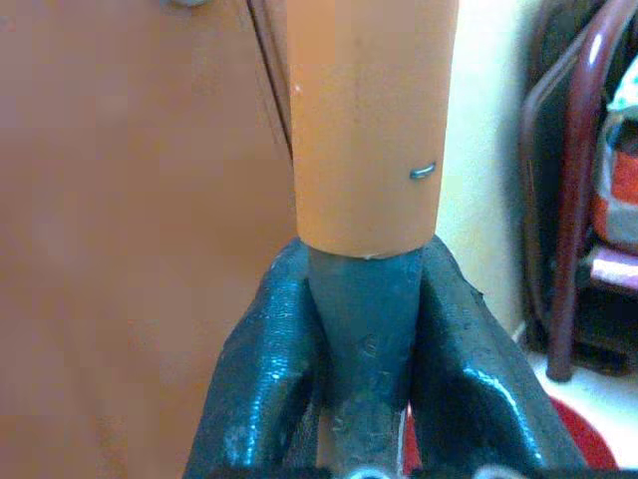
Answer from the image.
Checking: how far is the spot at pixel [436, 327] from my camera right now?
0.065 m.
Checking: how far is the spot at pixel [533, 346] from my camera right now?
0.972 m.
Checking: how far is the spot at pixel [431, 65] from my camera right now?
0.054 m.
Checking: how far is the spot at pixel [244, 65] from my camera right now?
0.350 m.
Checking: how far is the spot at pixel [521, 317] from my camera right now?
0.969 m.
Checking: how far is the spot at pixel [355, 237] from my camera right now?
0.059 m.
